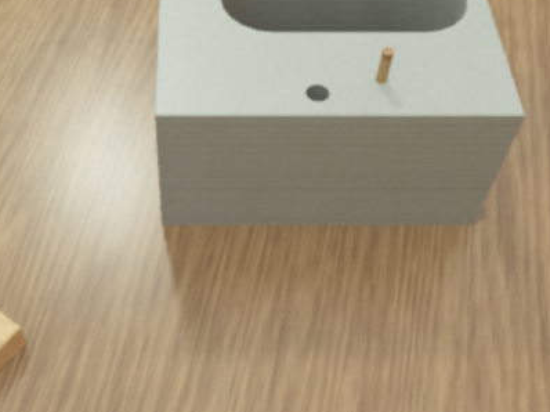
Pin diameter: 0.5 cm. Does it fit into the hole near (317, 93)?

Yes

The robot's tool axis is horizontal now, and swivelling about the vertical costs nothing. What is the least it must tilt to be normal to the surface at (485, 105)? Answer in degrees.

90

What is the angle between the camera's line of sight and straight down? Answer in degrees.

37

